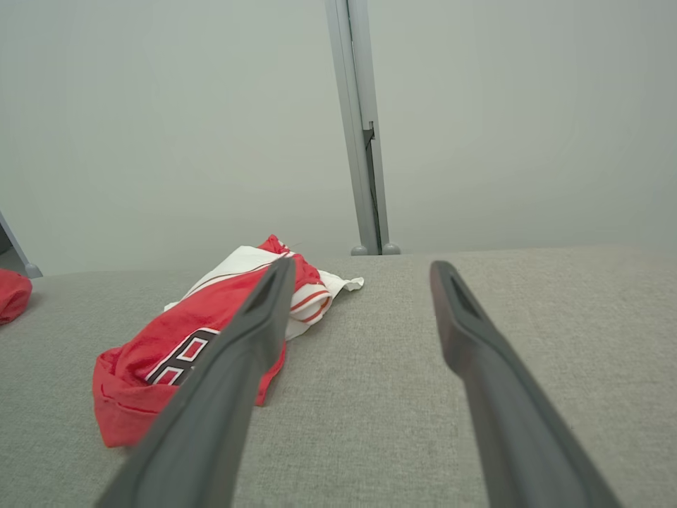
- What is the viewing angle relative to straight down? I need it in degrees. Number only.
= 64
